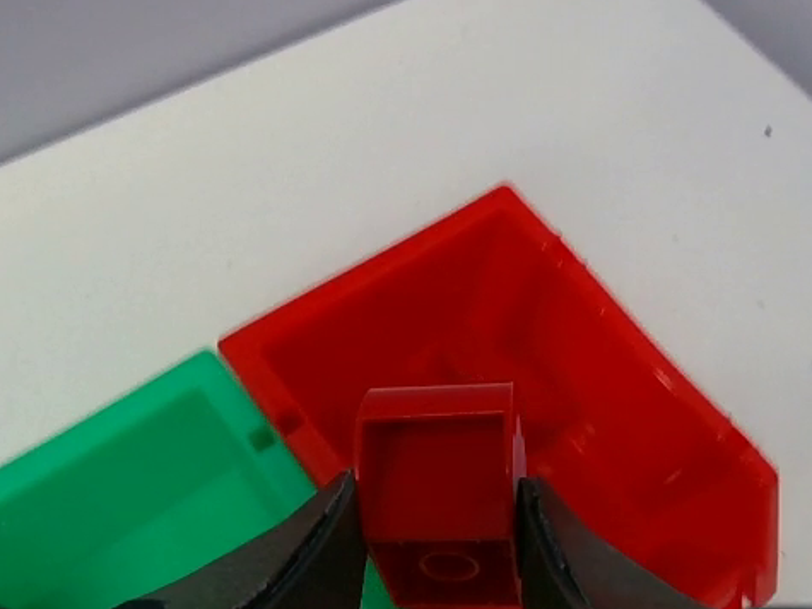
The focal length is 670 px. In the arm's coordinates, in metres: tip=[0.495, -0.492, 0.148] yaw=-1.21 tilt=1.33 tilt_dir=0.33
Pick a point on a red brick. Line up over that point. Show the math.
Red brick: at (440, 479)
Where the gripper would land: (443, 485)
Error right in the image ≈ -0.002 m
Error up in the image ≈ -0.003 m
Image right, in the arm's axes = (cos(yaw), sin(yaw)) = (cos(-1.21), sin(-1.21)) = (0.353, -0.936)
Image up, in the arm's axes = (-sin(yaw), cos(yaw)) = (0.936, 0.353)
Move = error right * image right + error up * image up = -0.002 * (0.353, -0.936) + (-0.003) * (0.936, 0.353) = (-0.004, 0.001) m
Goal = tip + move = (0.495, -0.492) + (-0.004, 0.001) = (0.491, -0.491) m
Length of the move = sqrt((-0.004)^2 + 0.001^2) = 0.004 m
Lined up to begin with (within 0.02 m)? 0.004 < 0.02, so yes
